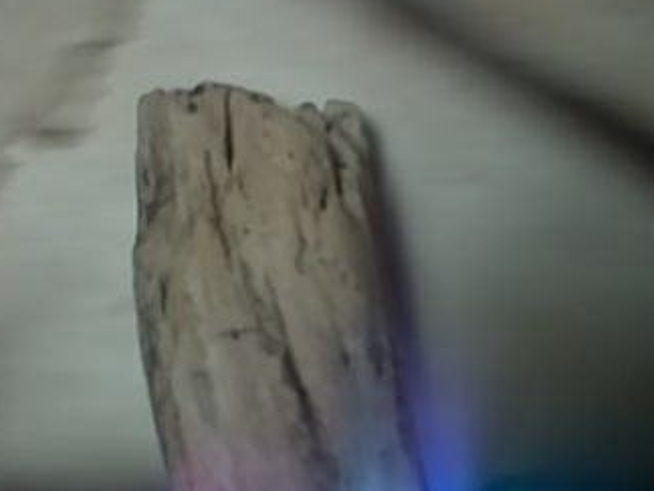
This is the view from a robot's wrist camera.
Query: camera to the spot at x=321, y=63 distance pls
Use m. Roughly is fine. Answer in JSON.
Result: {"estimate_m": 0.07}
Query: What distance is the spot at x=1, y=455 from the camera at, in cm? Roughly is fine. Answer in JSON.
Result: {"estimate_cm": 6}
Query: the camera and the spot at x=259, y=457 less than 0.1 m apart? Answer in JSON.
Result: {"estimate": true}
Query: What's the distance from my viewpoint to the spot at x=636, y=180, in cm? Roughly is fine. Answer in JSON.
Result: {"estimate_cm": 6}
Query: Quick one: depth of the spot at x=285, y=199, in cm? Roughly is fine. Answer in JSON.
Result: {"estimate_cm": 6}
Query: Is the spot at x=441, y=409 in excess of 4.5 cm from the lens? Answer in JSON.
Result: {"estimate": true}
